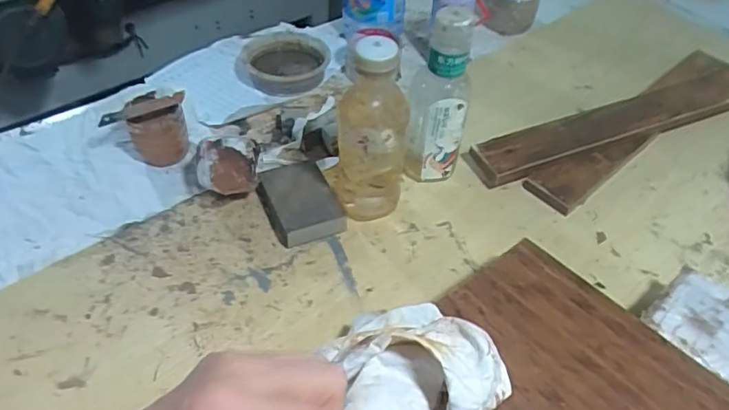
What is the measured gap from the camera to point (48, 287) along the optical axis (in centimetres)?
54.1

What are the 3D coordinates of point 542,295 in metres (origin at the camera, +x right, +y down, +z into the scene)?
(0.159, 0.081, 0.493)

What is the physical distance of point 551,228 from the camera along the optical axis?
0.63 meters

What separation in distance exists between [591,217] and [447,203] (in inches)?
6.65

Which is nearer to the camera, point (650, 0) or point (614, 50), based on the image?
point (614, 50)

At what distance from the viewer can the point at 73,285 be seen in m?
0.54

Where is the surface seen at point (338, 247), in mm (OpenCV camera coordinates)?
(-28, 46, 586)

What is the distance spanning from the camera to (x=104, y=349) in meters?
0.50

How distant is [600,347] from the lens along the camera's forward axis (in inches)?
18.14

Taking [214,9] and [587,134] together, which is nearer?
[587,134]

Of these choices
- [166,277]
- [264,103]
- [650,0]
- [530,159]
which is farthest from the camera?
[650,0]

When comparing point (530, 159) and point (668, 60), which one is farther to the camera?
point (668, 60)

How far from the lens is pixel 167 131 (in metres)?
0.65

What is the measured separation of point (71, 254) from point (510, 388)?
44.5 cm

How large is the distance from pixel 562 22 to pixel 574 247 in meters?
0.47

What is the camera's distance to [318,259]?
578 mm

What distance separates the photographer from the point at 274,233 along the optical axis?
60.2 cm

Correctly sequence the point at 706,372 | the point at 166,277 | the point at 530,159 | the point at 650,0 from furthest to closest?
the point at 650,0
the point at 530,159
the point at 166,277
the point at 706,372

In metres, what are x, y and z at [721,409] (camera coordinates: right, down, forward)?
(0.280, 0.161, 0.432)

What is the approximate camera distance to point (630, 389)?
439 mm

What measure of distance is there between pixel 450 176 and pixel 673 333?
290mm

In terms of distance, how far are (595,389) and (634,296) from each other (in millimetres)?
178

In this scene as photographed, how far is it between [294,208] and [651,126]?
484 mm
